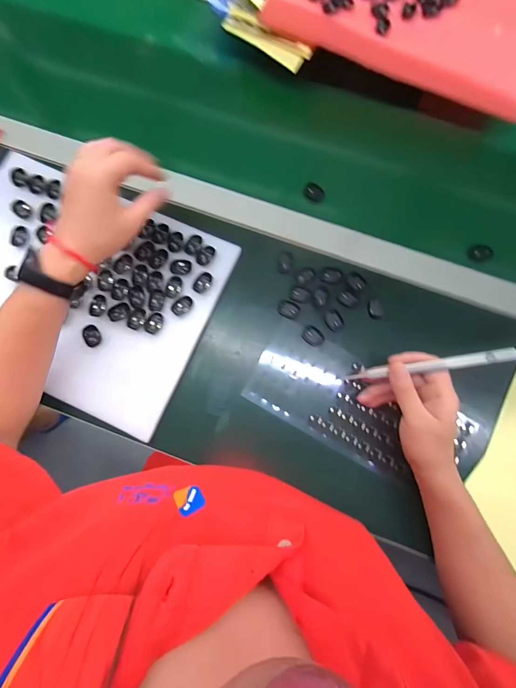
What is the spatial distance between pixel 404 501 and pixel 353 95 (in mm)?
606

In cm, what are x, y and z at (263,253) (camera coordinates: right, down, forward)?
(0.7, -11.5, 38.2)

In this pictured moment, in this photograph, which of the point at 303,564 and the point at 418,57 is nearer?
the point at 303,564

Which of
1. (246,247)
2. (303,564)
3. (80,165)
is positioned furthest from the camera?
(246,247)

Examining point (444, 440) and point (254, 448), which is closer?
point (444, 440)

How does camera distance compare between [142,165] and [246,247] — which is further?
[246,247]

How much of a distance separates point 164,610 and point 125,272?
0.34 metres

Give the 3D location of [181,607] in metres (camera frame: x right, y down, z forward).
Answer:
(-0.040, 0.137, 0.155)

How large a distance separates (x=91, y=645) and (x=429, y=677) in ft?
0.64

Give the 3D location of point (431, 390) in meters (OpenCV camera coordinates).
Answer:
(0.174, 0.047, 0.299)

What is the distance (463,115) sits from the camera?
1.435ft

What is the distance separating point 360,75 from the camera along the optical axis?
46.3 cm

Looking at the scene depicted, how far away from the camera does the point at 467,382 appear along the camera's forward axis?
368 millimetres

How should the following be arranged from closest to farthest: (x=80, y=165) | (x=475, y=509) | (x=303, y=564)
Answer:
(x=303, y=564), (x=80, y=165), (x=475, y=509)

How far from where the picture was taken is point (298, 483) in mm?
346

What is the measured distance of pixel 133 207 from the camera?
300mm

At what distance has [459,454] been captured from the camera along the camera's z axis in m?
0.35

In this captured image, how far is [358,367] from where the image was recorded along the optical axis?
362 millimetres

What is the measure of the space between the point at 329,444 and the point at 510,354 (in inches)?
7.75

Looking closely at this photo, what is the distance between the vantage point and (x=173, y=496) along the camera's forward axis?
0.24 m

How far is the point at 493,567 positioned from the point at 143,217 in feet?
1.59

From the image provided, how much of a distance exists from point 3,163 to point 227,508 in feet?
1.67

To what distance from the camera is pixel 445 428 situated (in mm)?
282
